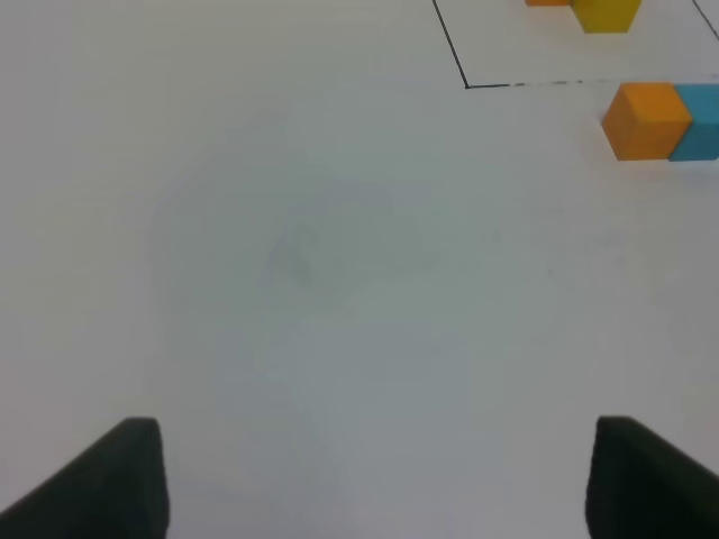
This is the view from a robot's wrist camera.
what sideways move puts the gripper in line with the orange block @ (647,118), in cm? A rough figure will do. right 19 centimetres
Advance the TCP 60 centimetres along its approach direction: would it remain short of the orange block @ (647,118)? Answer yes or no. no
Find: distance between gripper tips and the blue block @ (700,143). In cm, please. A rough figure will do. roughly 45 centimetres
